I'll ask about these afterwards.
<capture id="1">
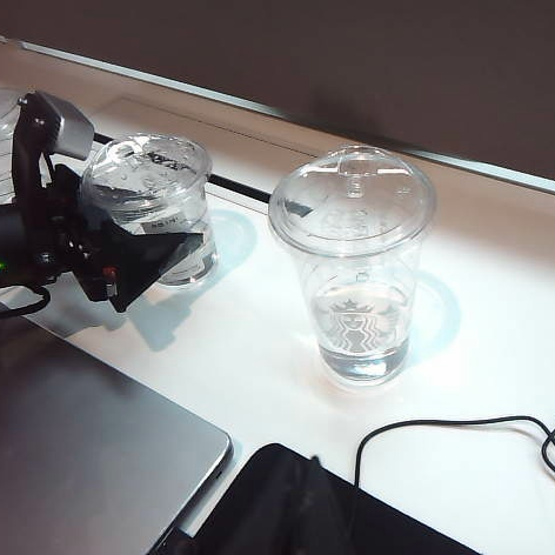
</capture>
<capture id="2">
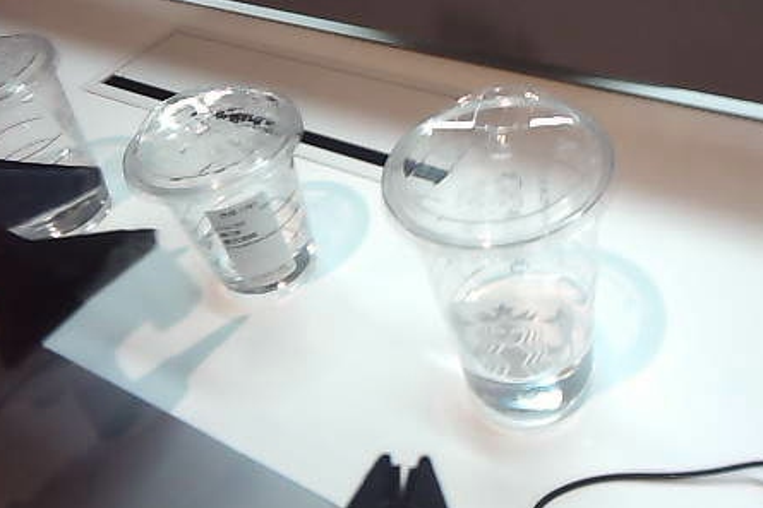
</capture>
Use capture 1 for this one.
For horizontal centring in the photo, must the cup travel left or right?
Right

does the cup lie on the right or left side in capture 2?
Right

